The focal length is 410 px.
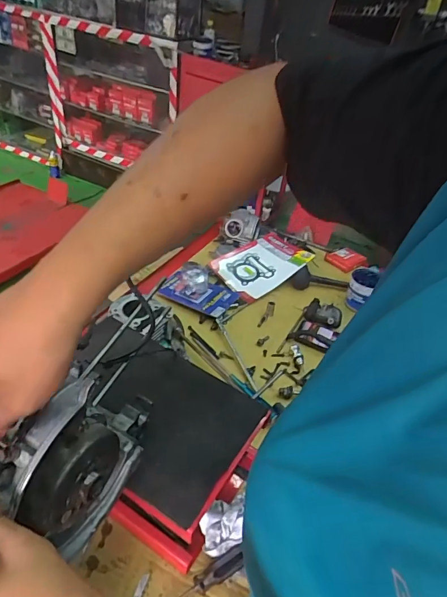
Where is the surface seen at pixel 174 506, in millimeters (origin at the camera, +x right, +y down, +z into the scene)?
(-66, 278, 555)

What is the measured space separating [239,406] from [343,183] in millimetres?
436

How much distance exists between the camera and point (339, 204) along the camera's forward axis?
371mm

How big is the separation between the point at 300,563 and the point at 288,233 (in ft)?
3.971

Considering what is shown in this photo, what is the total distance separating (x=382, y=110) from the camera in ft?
1.017

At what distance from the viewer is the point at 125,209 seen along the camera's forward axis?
293 millimetres

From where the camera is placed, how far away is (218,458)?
0.615 metres

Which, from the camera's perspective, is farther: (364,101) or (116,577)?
(116,577)

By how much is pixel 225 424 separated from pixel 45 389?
0.417m

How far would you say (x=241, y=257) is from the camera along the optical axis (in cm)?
127.1

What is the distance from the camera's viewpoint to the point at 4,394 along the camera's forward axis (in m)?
0.278

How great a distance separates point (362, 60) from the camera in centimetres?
28.9

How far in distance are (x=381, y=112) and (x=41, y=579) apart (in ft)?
1.375

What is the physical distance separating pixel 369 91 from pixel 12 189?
2.608 m

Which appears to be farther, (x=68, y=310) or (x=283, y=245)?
(x=283, y=245)

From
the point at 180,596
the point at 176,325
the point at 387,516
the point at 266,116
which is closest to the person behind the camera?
the point at 387,516

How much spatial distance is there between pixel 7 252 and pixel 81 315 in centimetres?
218.8

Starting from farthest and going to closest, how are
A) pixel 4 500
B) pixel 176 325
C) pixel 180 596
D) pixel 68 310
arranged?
1. pixel 176 325
2. pixel 180 596
3. pixel 4 500
4. pixel 68 310

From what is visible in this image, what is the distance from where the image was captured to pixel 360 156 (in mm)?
339

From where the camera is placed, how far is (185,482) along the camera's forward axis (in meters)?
0.584

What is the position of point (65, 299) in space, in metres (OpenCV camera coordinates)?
(-0.105, 0.001, 0.275)

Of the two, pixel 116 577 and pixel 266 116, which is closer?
pixel 266 116

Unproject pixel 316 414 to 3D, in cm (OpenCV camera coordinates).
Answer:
(7.5, 9.5, 33.8)
